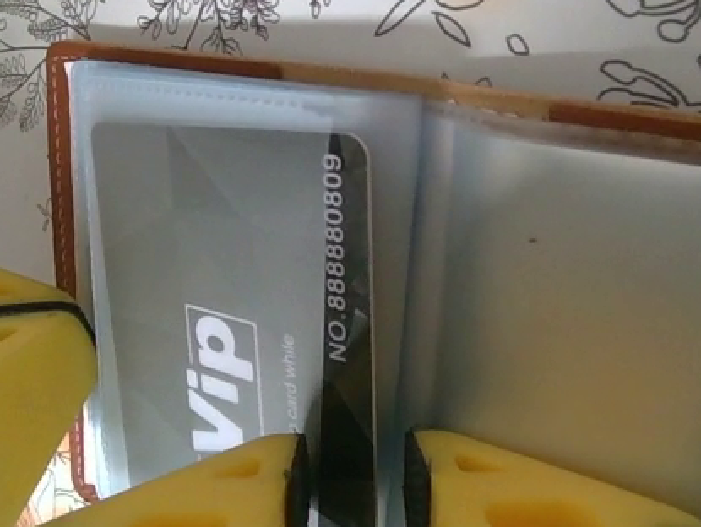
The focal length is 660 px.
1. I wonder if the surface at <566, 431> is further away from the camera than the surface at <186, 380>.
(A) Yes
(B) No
B
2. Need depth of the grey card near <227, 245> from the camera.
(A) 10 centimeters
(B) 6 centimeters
A
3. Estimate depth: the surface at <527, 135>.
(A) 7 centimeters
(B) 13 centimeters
A
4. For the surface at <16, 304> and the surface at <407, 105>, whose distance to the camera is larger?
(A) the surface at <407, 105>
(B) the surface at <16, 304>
B
